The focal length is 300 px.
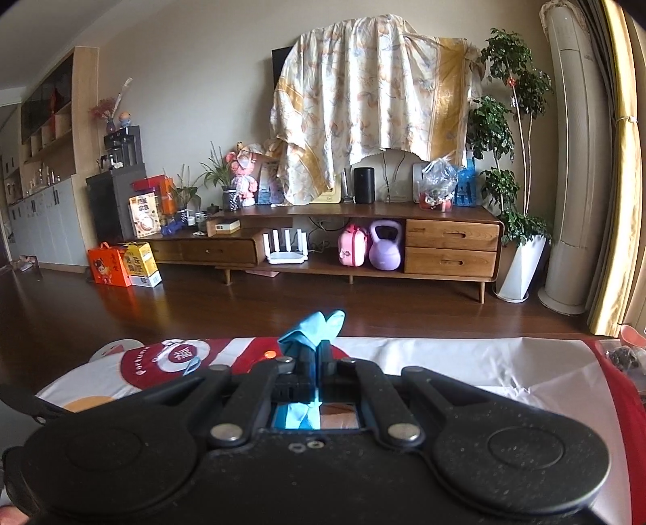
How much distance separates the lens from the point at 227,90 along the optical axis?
1.702 metres

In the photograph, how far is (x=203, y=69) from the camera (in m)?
1.667

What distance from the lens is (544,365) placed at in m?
0.365

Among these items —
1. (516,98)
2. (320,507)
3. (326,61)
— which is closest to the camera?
(320,507)

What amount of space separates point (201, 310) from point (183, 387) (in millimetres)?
1715

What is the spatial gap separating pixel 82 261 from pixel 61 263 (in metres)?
0.557

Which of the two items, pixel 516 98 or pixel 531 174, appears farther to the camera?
pixel 531 174

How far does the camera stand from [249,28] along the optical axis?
1.480 metres

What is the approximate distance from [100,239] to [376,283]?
7.543 ft

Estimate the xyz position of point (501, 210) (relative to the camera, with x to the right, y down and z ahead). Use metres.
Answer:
(1.006, -0.356, 1.389)

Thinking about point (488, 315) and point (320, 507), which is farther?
point (488, 315)

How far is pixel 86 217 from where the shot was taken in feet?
7.142

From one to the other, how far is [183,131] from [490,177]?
2.081 m

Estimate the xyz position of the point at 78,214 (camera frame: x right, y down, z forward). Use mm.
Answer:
(-2220, -571, 2104)

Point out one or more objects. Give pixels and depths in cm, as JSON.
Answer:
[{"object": "low cabinet", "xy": [450, 246], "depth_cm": 141.8}]

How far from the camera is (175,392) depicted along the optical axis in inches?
2.88

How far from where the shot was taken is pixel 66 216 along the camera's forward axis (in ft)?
7.136

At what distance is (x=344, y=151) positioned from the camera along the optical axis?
157.2cm
